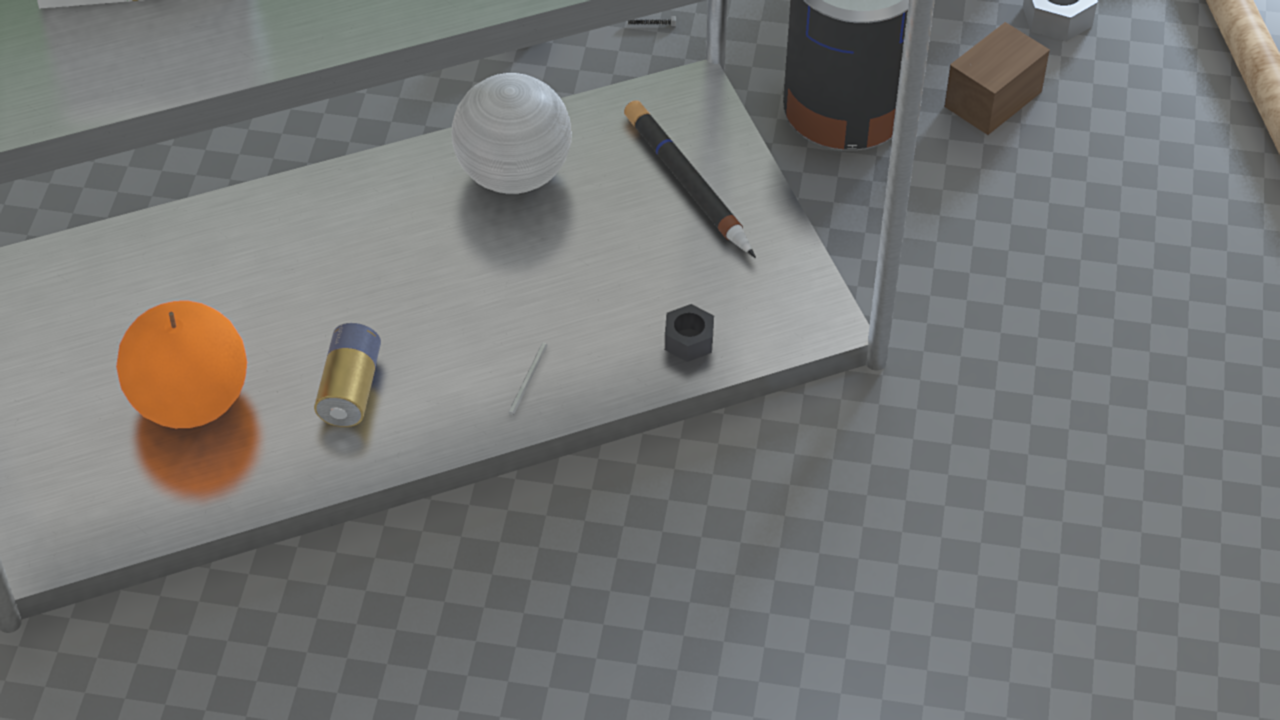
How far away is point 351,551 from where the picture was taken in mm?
1279

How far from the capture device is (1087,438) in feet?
4.36

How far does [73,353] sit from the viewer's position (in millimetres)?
1337

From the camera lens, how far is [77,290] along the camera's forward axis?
136.5 cm

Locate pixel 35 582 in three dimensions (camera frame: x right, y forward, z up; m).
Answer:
(-0.300, 1.245, -0.110)

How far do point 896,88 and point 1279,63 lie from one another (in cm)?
23.5

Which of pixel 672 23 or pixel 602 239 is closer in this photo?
pixel 602 239

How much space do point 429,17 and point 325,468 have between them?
308 millimetres

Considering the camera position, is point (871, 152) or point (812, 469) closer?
point (812, 469)

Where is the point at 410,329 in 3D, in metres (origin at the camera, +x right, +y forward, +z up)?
(-0.123, 1.349, 0.016)

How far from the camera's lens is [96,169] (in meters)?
1.45

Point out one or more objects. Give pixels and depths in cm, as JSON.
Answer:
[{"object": "ball", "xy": [511, 133], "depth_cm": 136.2}, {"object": "nut", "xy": [689, 321], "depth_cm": 134.6}]

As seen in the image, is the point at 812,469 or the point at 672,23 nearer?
the point at 812,469

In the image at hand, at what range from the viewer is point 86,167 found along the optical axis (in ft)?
4.75

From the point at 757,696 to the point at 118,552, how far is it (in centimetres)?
32.7

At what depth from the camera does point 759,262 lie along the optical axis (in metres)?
1.38

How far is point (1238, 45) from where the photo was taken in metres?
1.49

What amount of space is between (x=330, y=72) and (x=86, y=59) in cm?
10.2
